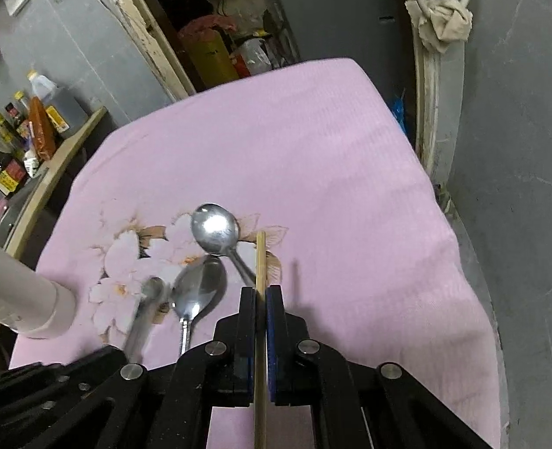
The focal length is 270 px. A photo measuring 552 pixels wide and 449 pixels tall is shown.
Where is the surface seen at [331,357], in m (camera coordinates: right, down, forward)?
(0.018, 0.041, 0.075)

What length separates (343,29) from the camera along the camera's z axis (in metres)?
0.80

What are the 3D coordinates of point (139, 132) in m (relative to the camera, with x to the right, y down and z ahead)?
(-0.209, -0.144, 0.363)

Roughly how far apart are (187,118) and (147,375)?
0.34 metres

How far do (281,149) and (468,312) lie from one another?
198 mm

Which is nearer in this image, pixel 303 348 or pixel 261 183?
pixel 303 348

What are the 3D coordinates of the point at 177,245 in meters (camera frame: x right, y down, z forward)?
(-0.080, 0.017, 0.208)

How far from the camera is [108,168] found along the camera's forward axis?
0.33m

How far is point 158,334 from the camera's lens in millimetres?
162

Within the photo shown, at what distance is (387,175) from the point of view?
7.50 inches

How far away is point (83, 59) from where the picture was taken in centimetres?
48.8

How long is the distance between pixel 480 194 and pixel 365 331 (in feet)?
2.79

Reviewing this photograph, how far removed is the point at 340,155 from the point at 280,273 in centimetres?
11.2

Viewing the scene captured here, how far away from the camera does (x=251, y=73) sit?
137.3 cm

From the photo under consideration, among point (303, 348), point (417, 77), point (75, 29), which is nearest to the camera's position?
point (303, 348)

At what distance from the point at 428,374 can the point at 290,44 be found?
133.0 centimetres

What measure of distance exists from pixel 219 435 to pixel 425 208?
0.628 ft

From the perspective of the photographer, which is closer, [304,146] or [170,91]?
[304,146]

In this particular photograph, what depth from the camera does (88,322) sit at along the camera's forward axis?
187 millimetres

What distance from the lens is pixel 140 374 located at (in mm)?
62

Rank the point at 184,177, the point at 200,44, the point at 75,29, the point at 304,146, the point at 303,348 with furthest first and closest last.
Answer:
the point at 200,44, the point at 75,29, the point at 184,177, the point at 304,146, the point at 303,348

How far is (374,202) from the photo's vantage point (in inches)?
7.09

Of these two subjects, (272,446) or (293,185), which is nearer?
(272,446)
